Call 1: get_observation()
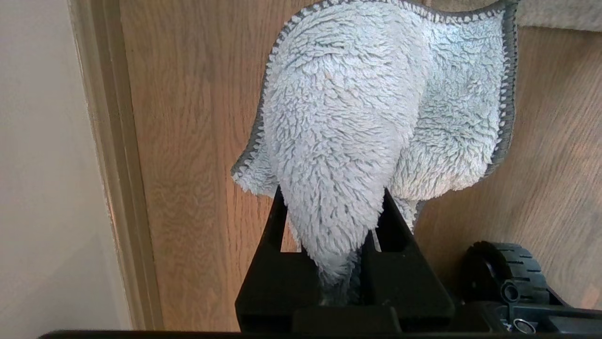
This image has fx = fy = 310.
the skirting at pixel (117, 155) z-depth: 16.6in
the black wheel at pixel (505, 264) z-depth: 17.6in
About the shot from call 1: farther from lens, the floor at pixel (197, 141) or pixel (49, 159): the floor at pixel (197, 141)
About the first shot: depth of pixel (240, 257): 22.2in
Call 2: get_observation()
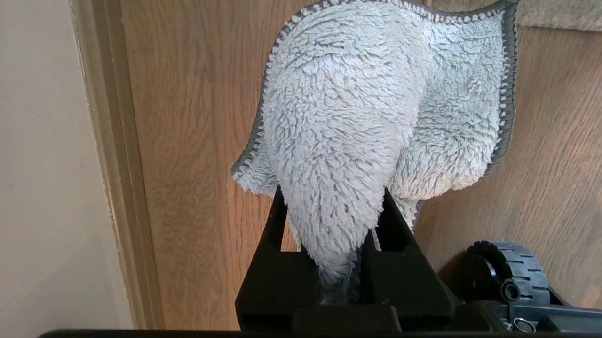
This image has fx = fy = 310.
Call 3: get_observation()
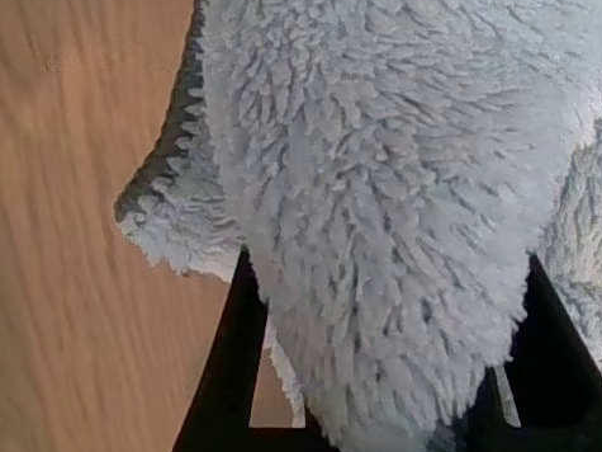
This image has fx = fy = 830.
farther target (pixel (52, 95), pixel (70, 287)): pixel (70, 287)
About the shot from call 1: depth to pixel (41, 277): 13.2in
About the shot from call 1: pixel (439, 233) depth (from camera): 21.4in
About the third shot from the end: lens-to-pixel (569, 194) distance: 20.0in
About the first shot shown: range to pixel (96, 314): 17.3in
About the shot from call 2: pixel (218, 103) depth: 17.8in
